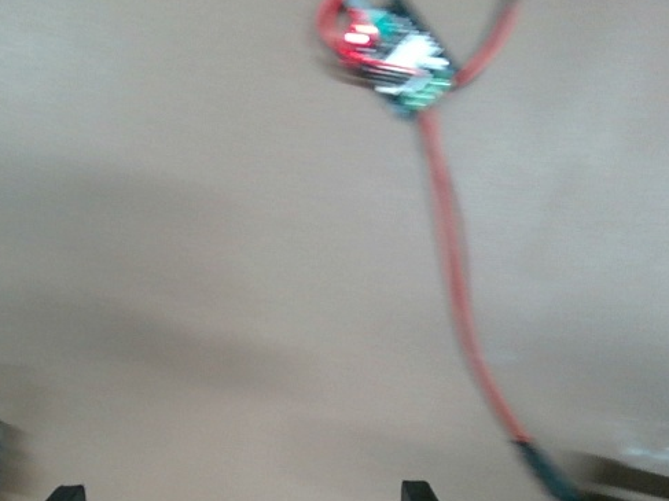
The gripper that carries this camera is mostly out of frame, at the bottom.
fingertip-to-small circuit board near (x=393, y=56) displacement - right: 6.3 centimetres, up: 16.6 centimetres and forward: 10.0 centimetres
